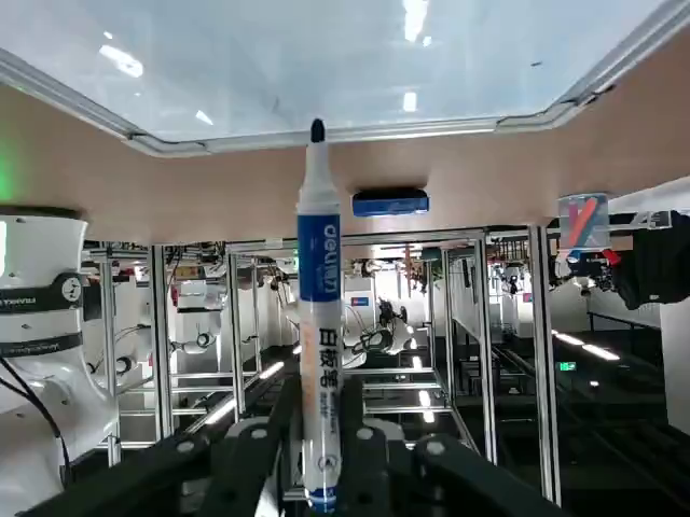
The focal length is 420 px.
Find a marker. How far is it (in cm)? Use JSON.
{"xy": [320, 324], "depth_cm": 13.1}
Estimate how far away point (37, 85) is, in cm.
19.7
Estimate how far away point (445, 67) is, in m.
0.21
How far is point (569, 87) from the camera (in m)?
0.24
